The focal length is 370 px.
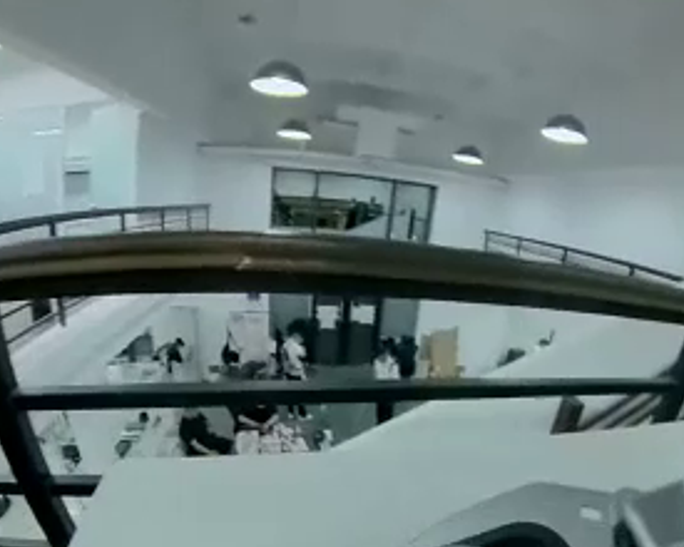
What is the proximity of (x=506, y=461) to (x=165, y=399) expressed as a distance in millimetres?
524

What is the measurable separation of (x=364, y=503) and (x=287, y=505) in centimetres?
8.4

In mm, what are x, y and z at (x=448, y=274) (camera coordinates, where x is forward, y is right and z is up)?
(545, 153, 3)

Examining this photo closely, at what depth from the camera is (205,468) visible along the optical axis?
41.0cm

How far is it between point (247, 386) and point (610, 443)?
0.61 m

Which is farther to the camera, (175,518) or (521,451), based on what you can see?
(521,451)

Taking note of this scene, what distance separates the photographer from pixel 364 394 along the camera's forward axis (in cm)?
59.7

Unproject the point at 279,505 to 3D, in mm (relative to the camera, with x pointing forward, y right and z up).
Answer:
(352, -78, -237)

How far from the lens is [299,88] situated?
151.30 inches

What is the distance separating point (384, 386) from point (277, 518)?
0.31 meters

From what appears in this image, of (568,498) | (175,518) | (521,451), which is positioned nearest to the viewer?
(568,498)

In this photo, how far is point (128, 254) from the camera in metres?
0.50

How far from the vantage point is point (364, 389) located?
1.966ft

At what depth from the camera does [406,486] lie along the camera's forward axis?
38.3 centimetres

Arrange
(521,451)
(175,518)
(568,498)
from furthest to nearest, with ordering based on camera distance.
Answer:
(521,451) > (175,518) > (568,498)

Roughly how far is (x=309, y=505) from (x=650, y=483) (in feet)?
1.60

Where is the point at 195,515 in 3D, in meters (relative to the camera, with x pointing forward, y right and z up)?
(0.335, -0.165, -0.234)

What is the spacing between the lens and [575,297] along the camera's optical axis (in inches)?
22.99

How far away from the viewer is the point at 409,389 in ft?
1.99

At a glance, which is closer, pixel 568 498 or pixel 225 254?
pixel 568 498

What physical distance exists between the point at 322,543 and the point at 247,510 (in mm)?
92

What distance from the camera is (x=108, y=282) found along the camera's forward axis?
0.50m

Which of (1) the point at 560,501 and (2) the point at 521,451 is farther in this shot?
(2) the point at 521,451
